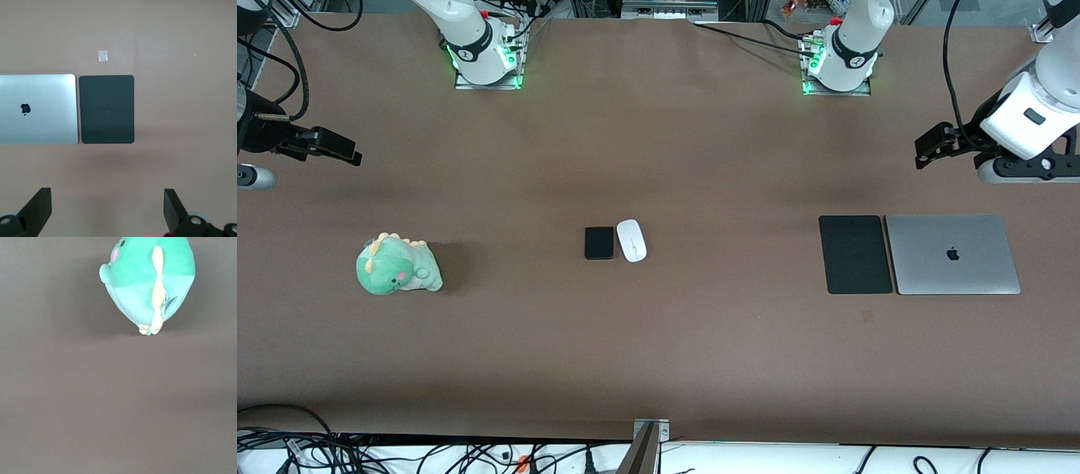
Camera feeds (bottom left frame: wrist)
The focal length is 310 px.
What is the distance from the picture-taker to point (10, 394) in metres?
0.575

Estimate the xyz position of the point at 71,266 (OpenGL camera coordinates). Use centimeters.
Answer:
(-7.9, 14.9, -52.6)

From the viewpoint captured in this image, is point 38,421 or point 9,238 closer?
point 9,238

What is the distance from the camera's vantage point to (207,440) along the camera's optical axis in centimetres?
60.1

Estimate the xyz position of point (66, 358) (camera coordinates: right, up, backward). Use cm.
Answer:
(-9.5, -0.5, -56.1)

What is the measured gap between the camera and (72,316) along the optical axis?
0.544 m

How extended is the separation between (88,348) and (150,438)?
0.704 ft

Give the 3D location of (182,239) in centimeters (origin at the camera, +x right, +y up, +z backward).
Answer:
(7.3, 13.3, -36.8)

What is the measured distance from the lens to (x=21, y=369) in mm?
564

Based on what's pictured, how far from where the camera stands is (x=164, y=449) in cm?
60.4

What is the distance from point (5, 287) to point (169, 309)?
0.306m

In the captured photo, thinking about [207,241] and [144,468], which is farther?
[144,468]

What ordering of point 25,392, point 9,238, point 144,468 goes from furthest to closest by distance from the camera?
point 144,468 → point 25,392 → point 9,238

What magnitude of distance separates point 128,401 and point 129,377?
47 mm

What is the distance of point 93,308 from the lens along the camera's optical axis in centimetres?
54.2

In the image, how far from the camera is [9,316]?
1.781ft

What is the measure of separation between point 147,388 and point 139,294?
24.7cm

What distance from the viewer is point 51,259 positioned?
52.3 cm

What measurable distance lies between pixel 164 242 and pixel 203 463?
17.47 inches

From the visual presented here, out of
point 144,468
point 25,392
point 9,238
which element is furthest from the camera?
point 144,468

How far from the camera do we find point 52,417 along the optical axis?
58.6 centimetres

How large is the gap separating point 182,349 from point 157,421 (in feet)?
0.479
